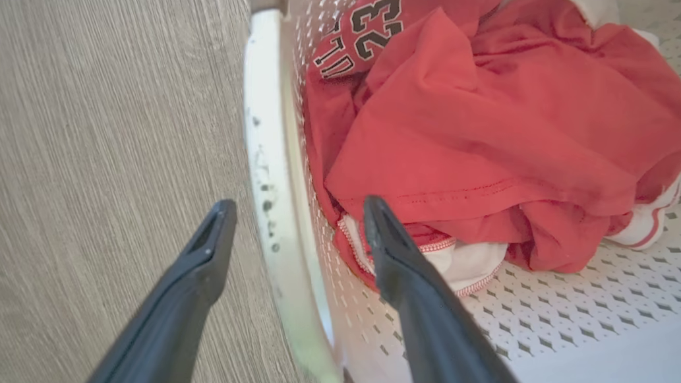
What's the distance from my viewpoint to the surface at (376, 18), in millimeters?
181 mm.
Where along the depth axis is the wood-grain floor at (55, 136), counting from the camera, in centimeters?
21.3 cm.
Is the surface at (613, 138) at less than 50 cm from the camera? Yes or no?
Yes.
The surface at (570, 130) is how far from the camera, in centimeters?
19.6 cm.
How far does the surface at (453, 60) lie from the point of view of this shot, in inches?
6.1 in.
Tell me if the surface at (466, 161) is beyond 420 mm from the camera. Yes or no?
No.
